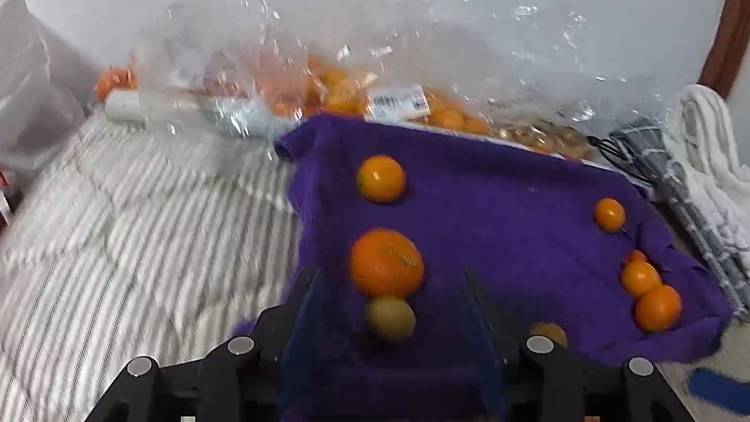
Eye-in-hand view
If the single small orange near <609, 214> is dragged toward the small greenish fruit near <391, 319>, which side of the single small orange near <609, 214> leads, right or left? Left
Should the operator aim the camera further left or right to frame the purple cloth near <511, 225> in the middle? Right
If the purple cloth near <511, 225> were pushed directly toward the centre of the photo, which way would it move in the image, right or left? Left
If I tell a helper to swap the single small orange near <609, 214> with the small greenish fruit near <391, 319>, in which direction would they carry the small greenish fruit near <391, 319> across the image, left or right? Right
